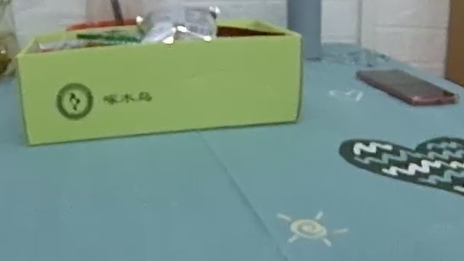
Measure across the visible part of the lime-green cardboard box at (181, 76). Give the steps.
Real size ~ 28.1 cm
Opposite edges: (19, 91), (302, 66)
Size in pixels = sqrt((302 - 19)**2 + (91 - 66)**2) = 284 px
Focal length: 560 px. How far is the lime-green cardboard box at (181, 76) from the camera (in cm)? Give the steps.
Depth = focal length * real size / size in pixels = 560 * 28.1 / 284 = 55.4 cm
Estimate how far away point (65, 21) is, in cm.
97.8
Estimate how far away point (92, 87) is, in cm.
52.5
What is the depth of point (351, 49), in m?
1.026
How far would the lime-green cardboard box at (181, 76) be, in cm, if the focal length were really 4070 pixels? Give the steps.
Depth = focal length * real size / size in pixels = 4070 * 28.1 / 284 = 402.7 cm
